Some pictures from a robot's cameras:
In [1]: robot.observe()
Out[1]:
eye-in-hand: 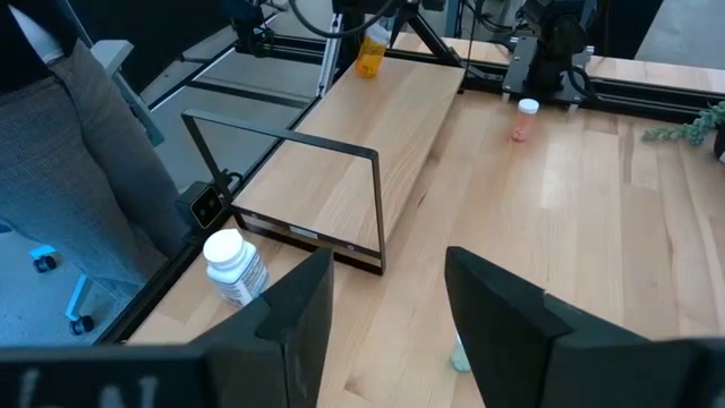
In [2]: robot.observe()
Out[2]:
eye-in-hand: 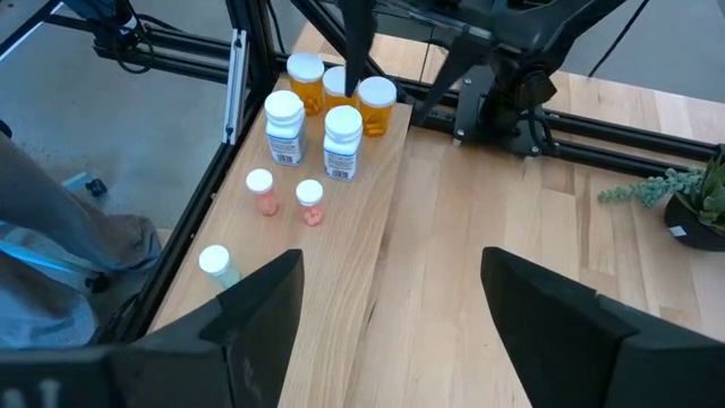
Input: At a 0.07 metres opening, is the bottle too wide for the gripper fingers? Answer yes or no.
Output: No.
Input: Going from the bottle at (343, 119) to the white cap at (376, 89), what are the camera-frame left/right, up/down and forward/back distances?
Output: 0.036 metres to the right, 0.047 metres up and 0.054 metres forward.
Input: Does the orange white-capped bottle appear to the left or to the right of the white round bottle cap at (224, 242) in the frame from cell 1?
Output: Right.
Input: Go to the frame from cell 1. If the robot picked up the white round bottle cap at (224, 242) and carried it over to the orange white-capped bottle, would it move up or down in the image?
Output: Up.
